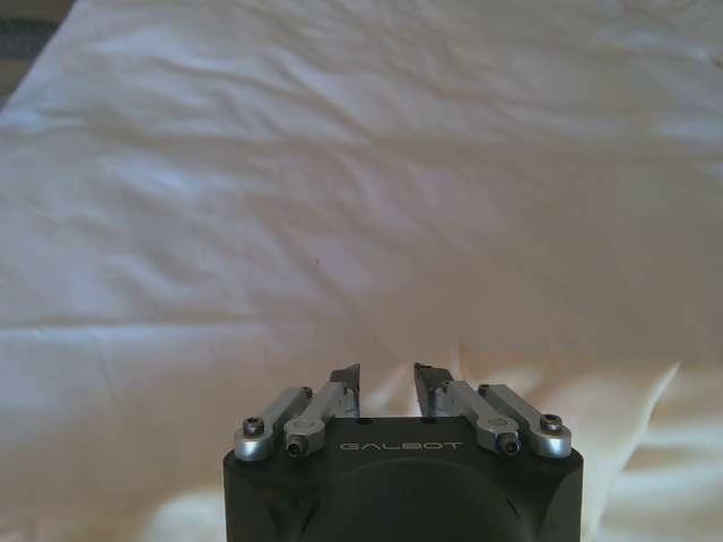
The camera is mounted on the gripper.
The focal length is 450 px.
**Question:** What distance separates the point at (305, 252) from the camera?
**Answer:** about 346 mm

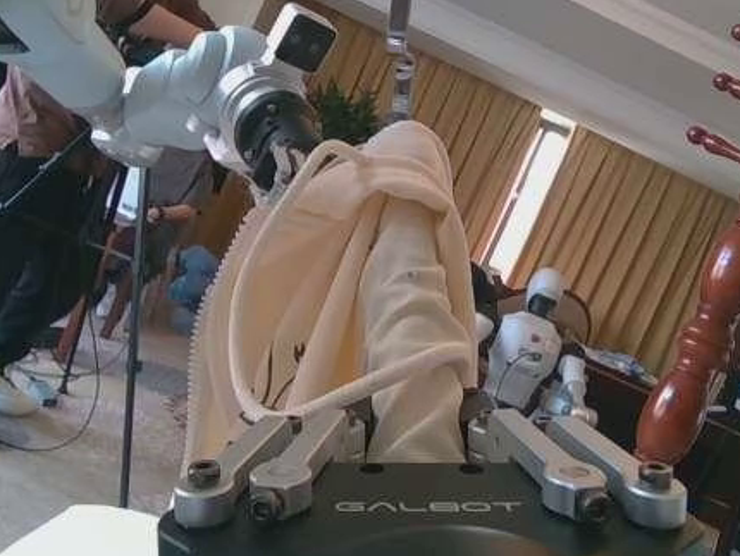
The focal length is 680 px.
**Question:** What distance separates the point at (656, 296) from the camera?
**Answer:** about 5509 mm

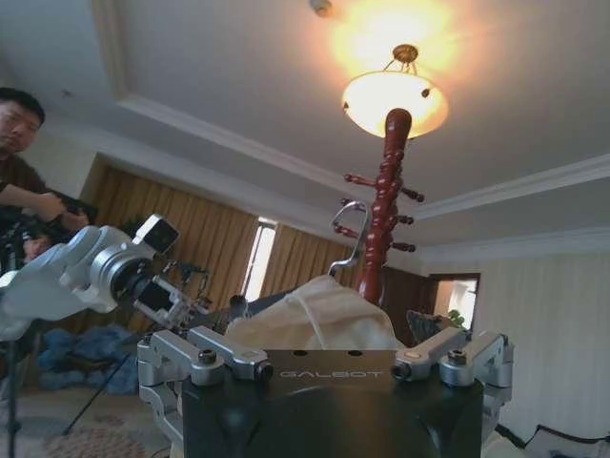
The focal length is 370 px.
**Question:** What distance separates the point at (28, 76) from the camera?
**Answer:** about 3434 mm

